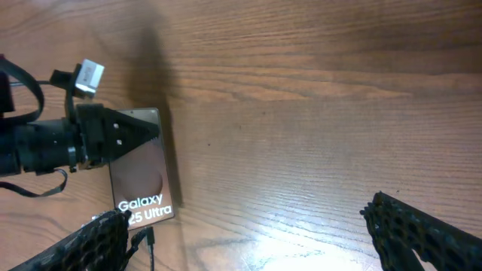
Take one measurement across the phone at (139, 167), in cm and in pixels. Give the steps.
True span ≈ 7.3 cm
Edge pixels: (110, 172), (165, 163)
Span in the image = √((165 − 110)² + (172 − 163)²) = 56 px
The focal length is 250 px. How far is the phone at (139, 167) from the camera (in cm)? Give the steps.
Distance from the camera = focal length × true span / span in the image = 250 × 7.3 / 56 = 32.6 cm
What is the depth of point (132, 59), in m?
0.430
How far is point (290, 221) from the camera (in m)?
0.296
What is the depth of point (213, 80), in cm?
35.6
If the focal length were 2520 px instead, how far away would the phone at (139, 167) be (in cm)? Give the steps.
Distance from the camera = focal length × true span / span in the image = 2520 × 7.3 / 56 = 328.5 cm
